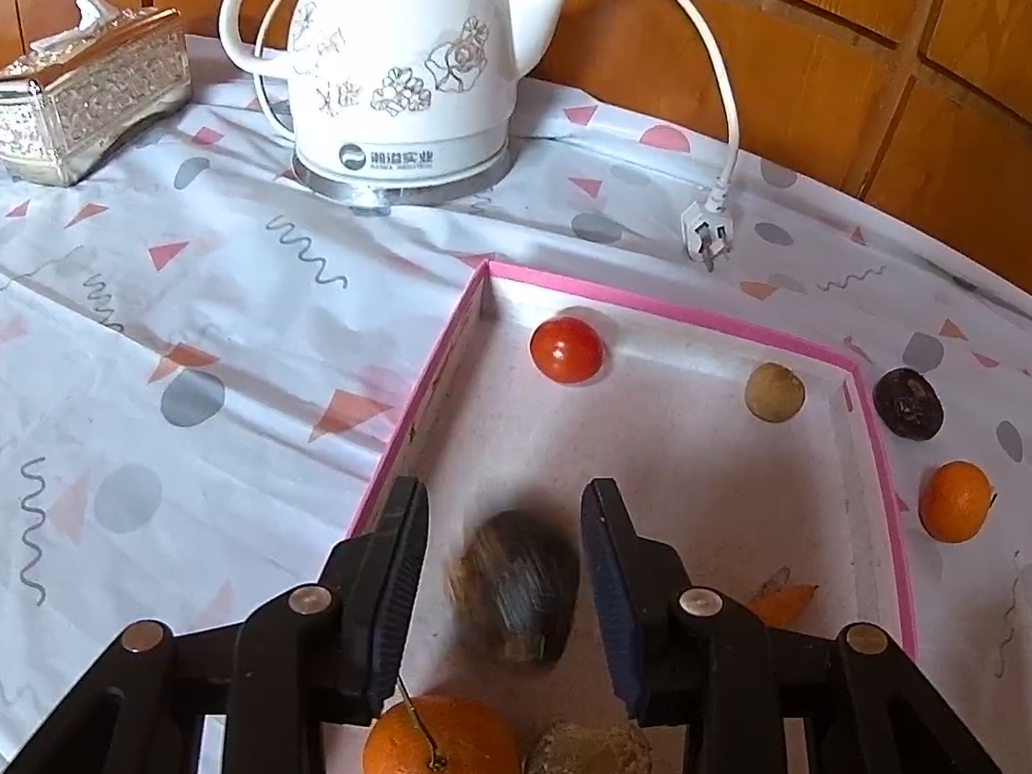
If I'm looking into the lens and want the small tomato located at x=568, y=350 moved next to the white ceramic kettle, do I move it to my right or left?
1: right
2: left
1
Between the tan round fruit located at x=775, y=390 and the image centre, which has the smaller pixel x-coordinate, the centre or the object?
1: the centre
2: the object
1
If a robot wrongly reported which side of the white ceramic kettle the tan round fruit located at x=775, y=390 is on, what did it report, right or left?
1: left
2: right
1
